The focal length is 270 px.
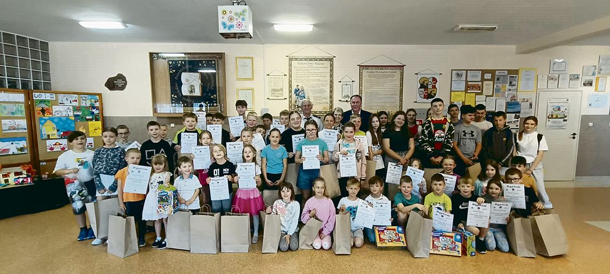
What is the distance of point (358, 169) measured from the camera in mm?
3201

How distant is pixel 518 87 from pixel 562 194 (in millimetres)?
2056

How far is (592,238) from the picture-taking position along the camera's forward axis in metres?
3.11

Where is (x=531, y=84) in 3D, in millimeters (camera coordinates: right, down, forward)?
(4388, -1018, 5234)

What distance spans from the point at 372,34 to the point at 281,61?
5.71 feet

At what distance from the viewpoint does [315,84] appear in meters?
5.20

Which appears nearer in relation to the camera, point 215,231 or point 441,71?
point 215,231

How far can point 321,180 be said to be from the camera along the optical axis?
2867 millimetres

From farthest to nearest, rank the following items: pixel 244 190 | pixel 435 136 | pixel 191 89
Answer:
pixel 191 89 → pixel 435 136 → pixel 244 190

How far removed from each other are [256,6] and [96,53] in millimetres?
3739

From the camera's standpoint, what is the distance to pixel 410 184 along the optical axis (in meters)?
2.91

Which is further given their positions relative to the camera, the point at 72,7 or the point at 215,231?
the point at 72,7

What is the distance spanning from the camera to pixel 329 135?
3.32 m

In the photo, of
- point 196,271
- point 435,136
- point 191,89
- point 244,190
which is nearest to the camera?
point 196,271

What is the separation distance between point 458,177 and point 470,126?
962 millimetres

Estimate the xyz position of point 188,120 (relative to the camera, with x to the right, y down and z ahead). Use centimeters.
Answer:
(-148, -21, 342)

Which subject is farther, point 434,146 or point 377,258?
point 434,146

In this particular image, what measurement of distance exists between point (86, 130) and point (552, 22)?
7591mm

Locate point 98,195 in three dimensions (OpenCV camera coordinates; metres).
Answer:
(-2.34, 0.66, 3.06)

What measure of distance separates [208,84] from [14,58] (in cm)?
305

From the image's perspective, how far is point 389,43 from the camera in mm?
5105

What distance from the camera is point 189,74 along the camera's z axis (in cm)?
505

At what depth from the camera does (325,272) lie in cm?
243
